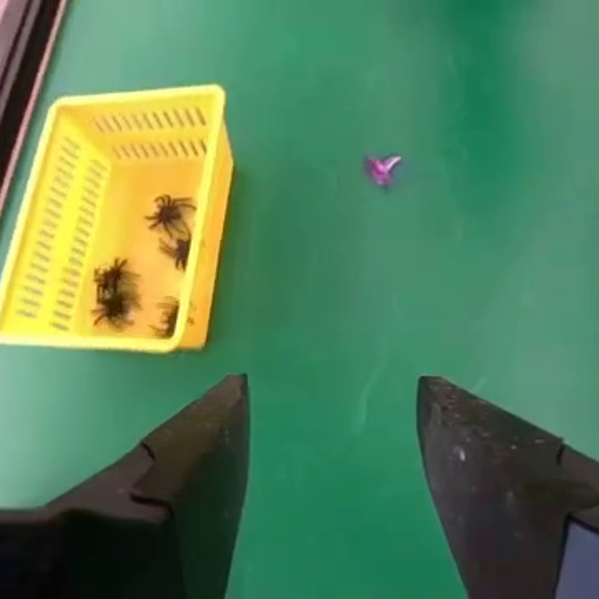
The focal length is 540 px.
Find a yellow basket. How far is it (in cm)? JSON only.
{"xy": [118, 217], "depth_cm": 35.3}
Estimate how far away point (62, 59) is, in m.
0.419
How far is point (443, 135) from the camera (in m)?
0.320
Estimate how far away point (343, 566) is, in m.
0.261
